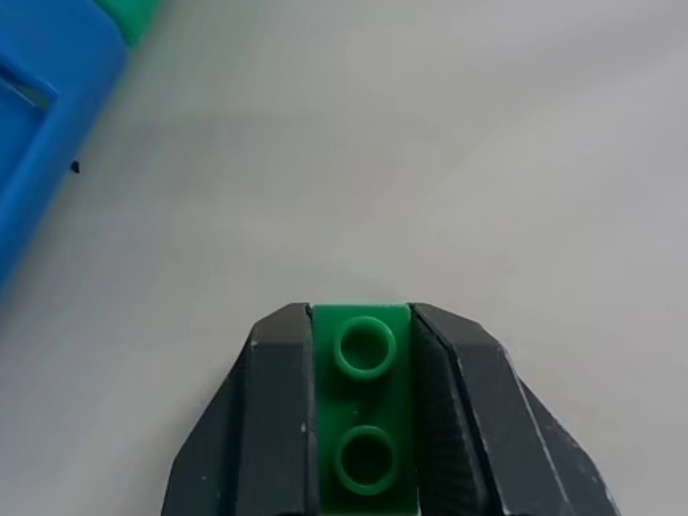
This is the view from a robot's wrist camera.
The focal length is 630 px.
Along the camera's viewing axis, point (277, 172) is 5 inches out.
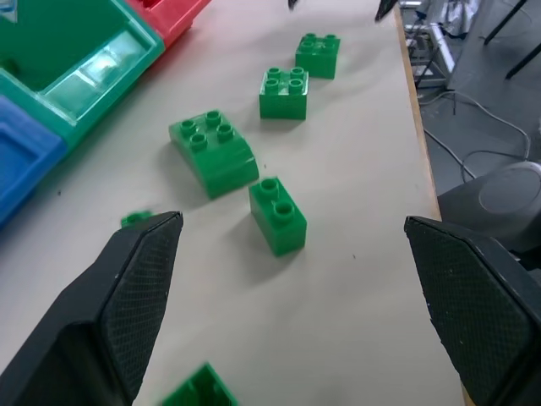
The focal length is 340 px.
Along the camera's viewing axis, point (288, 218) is 6 inches out.
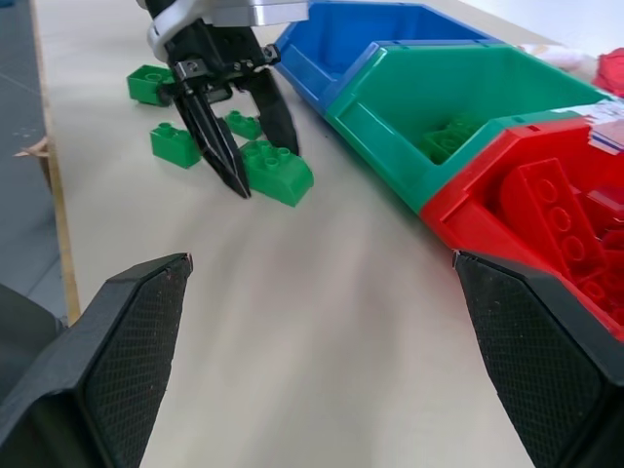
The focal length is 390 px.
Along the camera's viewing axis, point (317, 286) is 9 inches out.
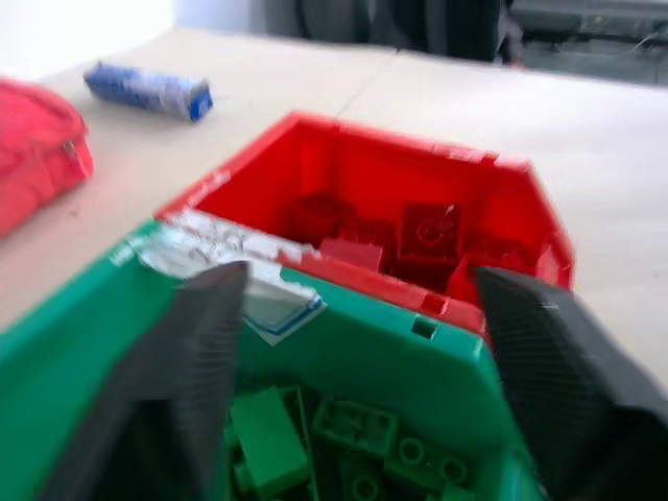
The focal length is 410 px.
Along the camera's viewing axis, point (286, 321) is 6 inches out.
